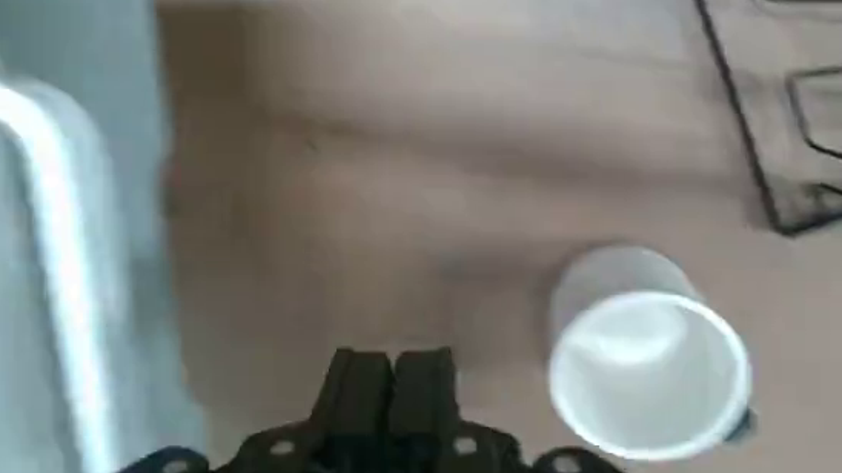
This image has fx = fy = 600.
Measure the width of the white cup at pixel x=650, y=370 from the image. Give it in cm.
Answer: around 9.4 centimeters
If I'm looking through this camera, how far away is the white cup at pixel x=650, y=370, in cm?
Answer: around 36.8 centimeters
